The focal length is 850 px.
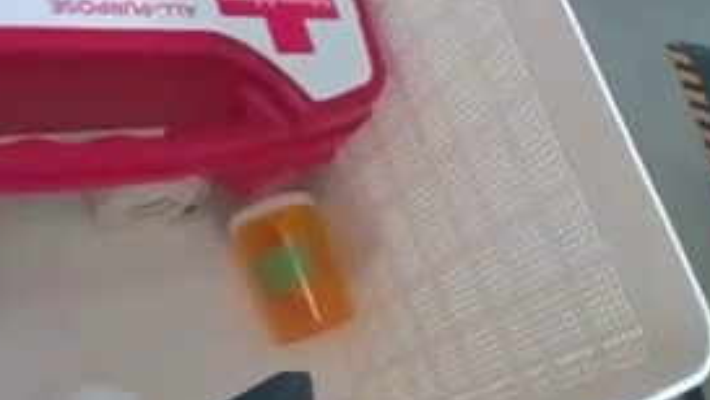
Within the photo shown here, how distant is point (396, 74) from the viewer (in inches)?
15.00

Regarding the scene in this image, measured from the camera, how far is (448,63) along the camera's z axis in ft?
1.175

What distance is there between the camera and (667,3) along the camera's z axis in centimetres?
238.6

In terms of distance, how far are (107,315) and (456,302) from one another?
160 millimetres

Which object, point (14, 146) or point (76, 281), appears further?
point (76, 281)

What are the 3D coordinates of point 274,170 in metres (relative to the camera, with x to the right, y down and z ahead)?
(-0.032, -0.012, 0.373)

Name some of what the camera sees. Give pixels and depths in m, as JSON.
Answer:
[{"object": "small orange vial", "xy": [284, 266], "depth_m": 0.387}]

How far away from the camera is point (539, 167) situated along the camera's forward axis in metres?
0.324

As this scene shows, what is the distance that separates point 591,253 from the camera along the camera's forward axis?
0.307 metres

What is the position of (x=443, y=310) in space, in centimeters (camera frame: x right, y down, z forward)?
(3.9, 4.8, 36.4)

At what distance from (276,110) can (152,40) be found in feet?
0.172

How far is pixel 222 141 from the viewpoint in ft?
1.130

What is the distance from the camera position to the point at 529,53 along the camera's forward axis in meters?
0.327

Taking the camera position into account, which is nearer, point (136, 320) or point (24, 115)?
point (24, 115)

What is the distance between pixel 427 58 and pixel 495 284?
0.331 feet

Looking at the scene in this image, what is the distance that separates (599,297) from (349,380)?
5.76 inches

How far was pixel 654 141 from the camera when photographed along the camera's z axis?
208.1 cm
